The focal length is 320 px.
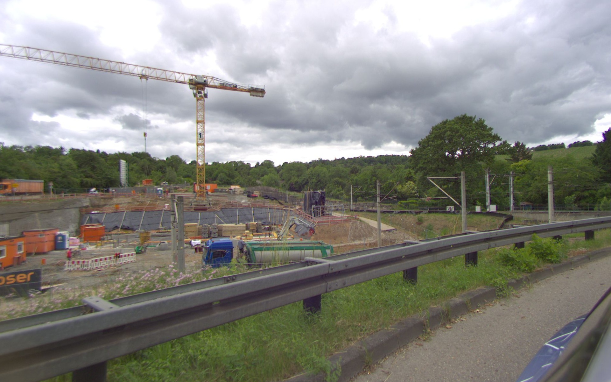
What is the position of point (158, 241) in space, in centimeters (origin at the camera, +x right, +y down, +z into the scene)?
(-1963, 716, 4338)

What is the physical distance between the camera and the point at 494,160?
6841cm

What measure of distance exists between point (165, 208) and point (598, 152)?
103 meters

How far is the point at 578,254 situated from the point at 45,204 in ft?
220

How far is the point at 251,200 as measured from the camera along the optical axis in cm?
7389

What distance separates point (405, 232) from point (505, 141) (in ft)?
98.7

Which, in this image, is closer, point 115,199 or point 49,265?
point 49,265

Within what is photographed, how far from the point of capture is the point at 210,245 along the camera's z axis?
25.0 metres

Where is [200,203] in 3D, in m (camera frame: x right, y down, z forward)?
(-21.85, 3.35, 68.38)

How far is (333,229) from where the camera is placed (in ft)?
164

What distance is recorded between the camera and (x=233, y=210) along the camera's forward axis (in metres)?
70.6

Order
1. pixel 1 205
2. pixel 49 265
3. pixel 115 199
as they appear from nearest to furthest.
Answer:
pixel 49 265
pixel 1 205
pixel 115 199

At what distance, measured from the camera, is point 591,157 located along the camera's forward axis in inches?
2802

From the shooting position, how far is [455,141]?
6229cm

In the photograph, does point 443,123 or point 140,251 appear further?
point 443,123

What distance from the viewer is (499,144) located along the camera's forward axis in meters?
63.0

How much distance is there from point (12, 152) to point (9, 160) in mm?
2846

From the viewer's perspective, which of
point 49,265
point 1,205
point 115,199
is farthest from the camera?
point 115,199

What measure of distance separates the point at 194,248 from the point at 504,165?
59226mm

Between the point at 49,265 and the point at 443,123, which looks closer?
the point at 49,265

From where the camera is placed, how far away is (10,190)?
58.7 metres

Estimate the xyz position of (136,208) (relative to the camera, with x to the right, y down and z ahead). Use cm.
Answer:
(-3367, 418, 6454)

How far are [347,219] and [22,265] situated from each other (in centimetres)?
4277
